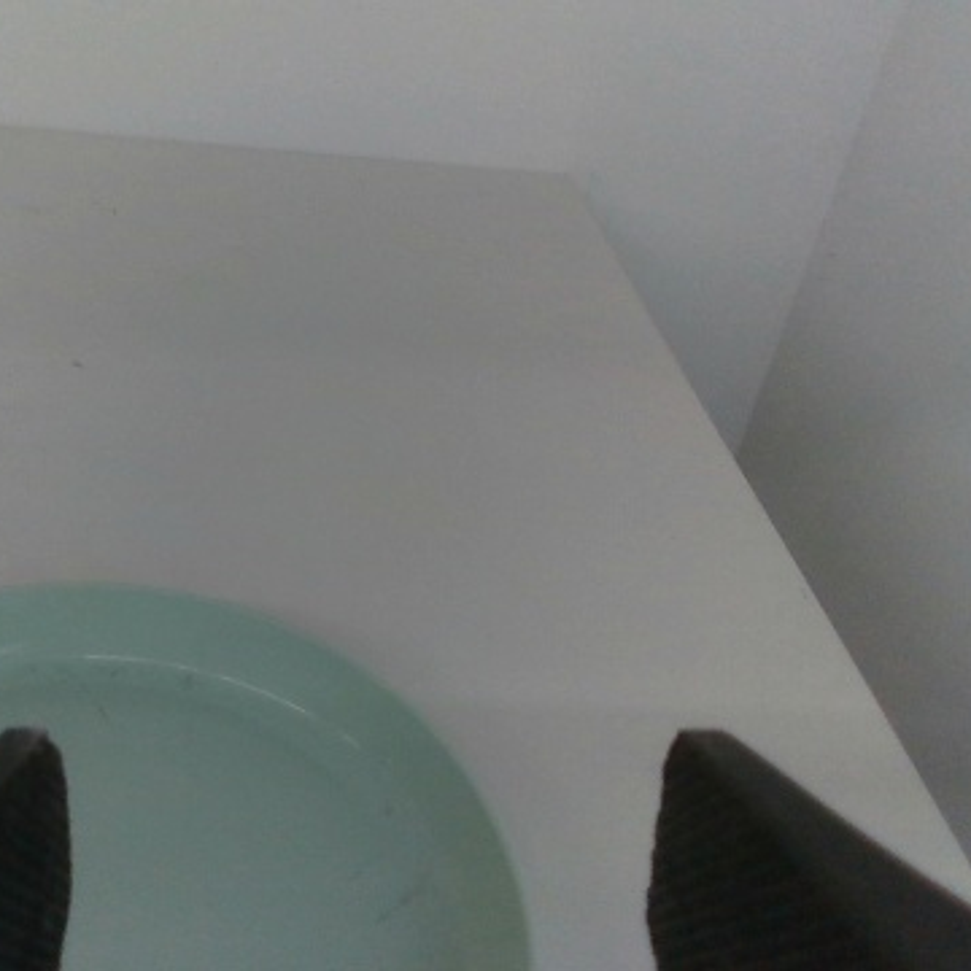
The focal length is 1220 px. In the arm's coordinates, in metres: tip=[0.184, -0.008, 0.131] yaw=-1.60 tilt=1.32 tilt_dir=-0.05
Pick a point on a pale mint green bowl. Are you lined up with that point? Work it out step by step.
Pale mint green bowl: pixel (289, 848)
Going straight down, the gripper lands: below the picture
Error right in the picture ≈ 0.001 m
Error up in the picture ≈ 0.093 m
Picture right, in the arm's axes = (cos(yaw), sin(yaw)) = (cos(-1.60), sin(-1.60)) = (-0.029, -1.000)
Picture up, in the arm's axes = (-sin(yaw), cos(yaw)) = (1.000, -0.029)
Move = error right × picture right + error up × picture up = 0.001 × (-0.029, -1.000) + 0.093 × (1.000, -0.029) = (0.093, -0.004) m
Target = tip + move = (0.184, -0.008) + (0.093, -0.004) = (0.277, -0.012) m
Length of the move = √(0.093² + (-0.004)²) = 0.093 m
Lined up (within 0.02 m)? 0.093 ≥ 0.02, so no
